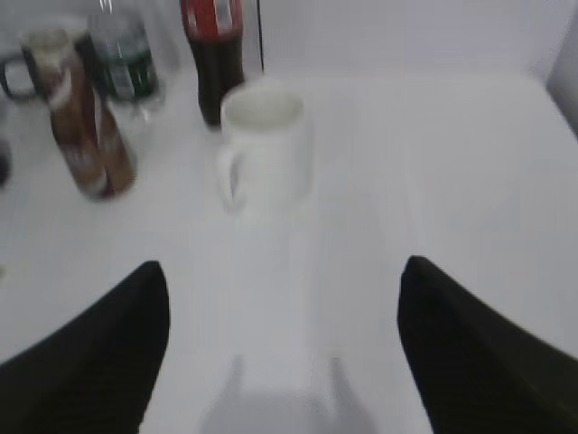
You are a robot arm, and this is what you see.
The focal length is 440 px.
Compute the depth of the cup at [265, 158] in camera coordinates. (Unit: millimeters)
388 mm
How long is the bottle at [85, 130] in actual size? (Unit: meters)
0.155 m
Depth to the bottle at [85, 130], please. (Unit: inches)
15.4 in
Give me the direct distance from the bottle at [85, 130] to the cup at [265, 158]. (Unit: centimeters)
16.0 cm
